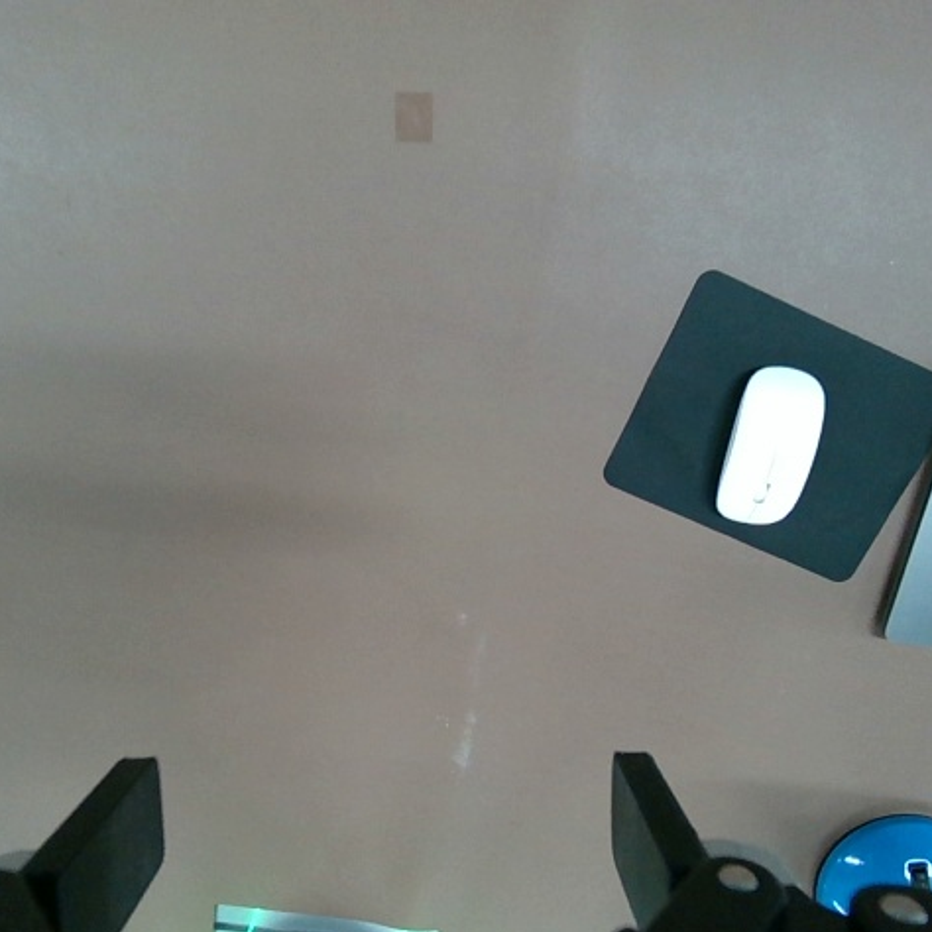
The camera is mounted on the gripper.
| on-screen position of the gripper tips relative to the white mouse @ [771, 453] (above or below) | below |
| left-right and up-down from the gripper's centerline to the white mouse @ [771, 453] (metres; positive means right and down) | 0.24, -0.05 |
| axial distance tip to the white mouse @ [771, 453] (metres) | 0.36 |
